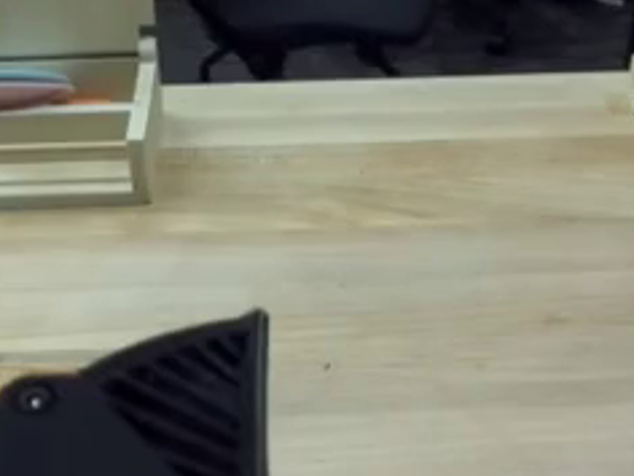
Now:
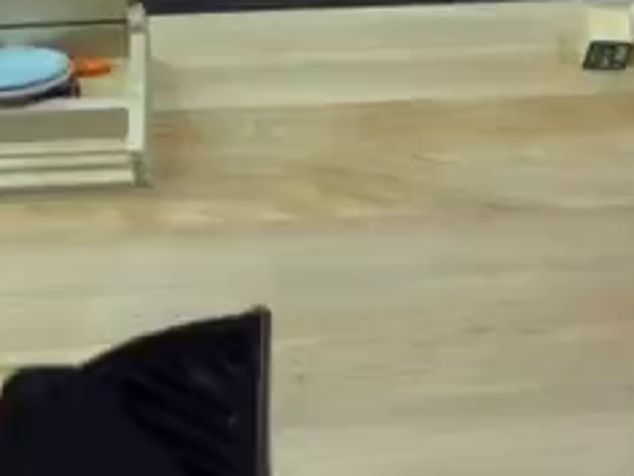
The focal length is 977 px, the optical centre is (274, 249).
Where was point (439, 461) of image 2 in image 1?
[518, 449]
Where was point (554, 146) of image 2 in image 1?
[617, 171]
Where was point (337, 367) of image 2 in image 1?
[373, 354]
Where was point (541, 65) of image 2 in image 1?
[590, 115]
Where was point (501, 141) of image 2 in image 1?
[554, 167]
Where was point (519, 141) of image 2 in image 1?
[576, 167]
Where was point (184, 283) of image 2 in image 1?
[182, 280]
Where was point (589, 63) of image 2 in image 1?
out of view
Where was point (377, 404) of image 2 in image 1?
[428, 391]
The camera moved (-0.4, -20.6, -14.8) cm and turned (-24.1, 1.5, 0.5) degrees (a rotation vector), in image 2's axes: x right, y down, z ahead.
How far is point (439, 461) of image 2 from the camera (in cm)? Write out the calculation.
Match in image 1: (518, 449)
Lens distortion: small
Corrected for the turn = (518, 449) rotated by (24.1, -1.5, -0.5) degrees = (491, 30)
Shift in y = 30 - 461 = -431 px
Pixels from centre = 30 - 249 = -219 px
Depth = (focal length · move down - pixels from centre · move ahead) / shift = (977 · (-20.6) - (-219) · (-14.8)) / (-431) = (-20126.2 - 3241.2) / (-431) = -23367.4 / (-431) = 54.2 cm
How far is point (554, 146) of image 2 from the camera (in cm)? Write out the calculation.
Match in image 1: (617, 171)
Lens distortion: small
Corrected for the turn = (617, 171) rotated by (24.1, -1.5, -0.5) degrees = (630, -286)
Shift in y = -286 - 146 = -432 px
Pixels from centre = -286 - 249 = -535 px
Depth = (focal length · move down - pixels from centre · move ahead) / shift = (977 · (-20.6) - (-535) · (-14.8)) / (-432) = (-20126.2 - 7918) / (-432) = -28044.2 / (-432) = 64.9 cm
